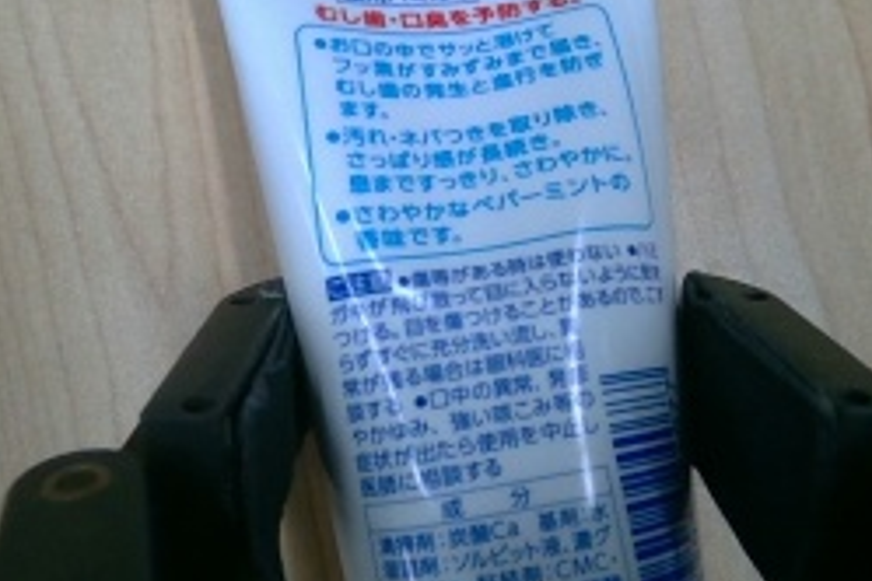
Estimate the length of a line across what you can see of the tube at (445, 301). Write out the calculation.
Actual span ≈ 4.2 cm
Opposite edges: (294, 315), (674, 281)
Span in the image = sqrt((674 - 294)^2 + (315 - 281)^2) = 382 px
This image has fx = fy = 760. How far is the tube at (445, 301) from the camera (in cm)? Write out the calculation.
Depth = focal length * actual span / span in the image = 760 * 4.2 / 382 = 8.4 cm
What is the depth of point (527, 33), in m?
0.083
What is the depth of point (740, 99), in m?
0.114
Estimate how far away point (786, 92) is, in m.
0.114
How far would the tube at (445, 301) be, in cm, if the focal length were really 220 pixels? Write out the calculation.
Depth = focal length * actual span / span in the image = 220 * 4.2 / 382 = 2.4 cm
